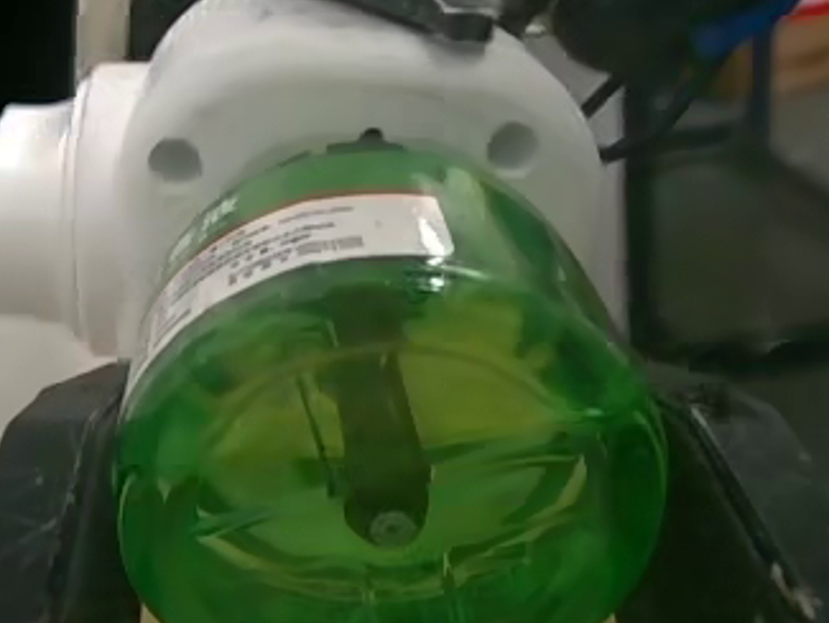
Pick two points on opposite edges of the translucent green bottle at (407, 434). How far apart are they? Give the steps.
Physical size ≈ 3.9 cm
Endpoints: (131, 379), (662, 485)
Size in pixels = √((662 − 131)² + (485 − 379)²) = 541 px
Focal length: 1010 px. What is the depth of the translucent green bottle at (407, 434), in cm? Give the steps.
Depth = focal length × physical size / size in pixels = 1010 × 3.9 / 541 = 7.3 cm
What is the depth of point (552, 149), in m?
0.104
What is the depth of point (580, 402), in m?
0.071
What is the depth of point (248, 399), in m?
0.071
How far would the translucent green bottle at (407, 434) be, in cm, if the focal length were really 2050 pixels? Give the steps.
Depth = focal length × physical size / size in pixels = 2050 × 3.9 / 541 = 14.8 cm
